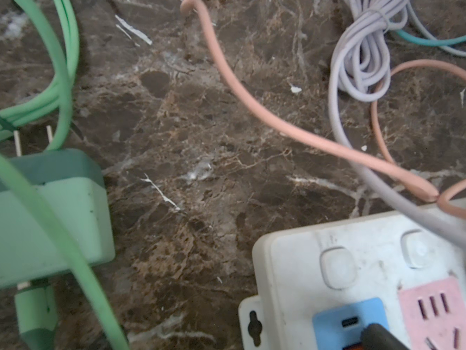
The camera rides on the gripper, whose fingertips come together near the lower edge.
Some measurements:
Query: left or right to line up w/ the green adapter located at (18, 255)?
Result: left
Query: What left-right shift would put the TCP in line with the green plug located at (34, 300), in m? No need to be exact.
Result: 0.08 left
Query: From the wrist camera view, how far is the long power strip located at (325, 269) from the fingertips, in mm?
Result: 43
